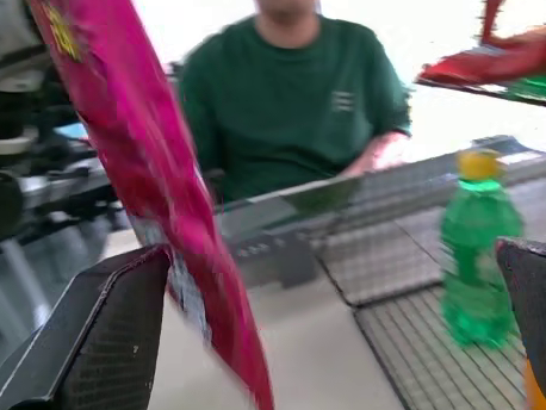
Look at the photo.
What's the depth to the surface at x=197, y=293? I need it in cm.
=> The surface at x=197, y=293 sits about 10.5 centimetres away.
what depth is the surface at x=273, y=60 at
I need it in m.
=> Somewhere near 0.911 metres.
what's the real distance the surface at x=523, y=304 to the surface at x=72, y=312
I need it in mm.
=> That's roughly 81 millimetres.
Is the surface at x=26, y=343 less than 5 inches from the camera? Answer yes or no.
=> Yes.
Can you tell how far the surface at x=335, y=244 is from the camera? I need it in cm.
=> The camera is 53.8 centimetres from the surface at x=335, y=244.
